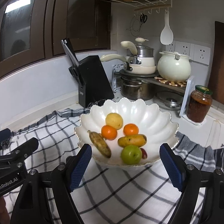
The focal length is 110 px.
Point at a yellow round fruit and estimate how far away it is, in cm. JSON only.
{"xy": [114, 121], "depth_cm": 33.1}
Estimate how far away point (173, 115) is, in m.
0.458
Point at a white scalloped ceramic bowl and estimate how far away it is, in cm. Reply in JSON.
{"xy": [142, 110], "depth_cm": 40.5}
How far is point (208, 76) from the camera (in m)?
0.401
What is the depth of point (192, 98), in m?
0.386
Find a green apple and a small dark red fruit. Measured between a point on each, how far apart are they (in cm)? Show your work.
Green apple: pixel (131, 154), depth ≈ 23.3 cm
Small dark red fruit: pixel (143, 153), depth ≈ 26.3 cm
Gap in the image plane ≈ 3.5 cm
Depth gap = 26.3 − 23.3 = 3.0 cm
Distance = √(gap in the image plane² + depth gap²) = √(3.5² + 3.0²) = 4.6 cm
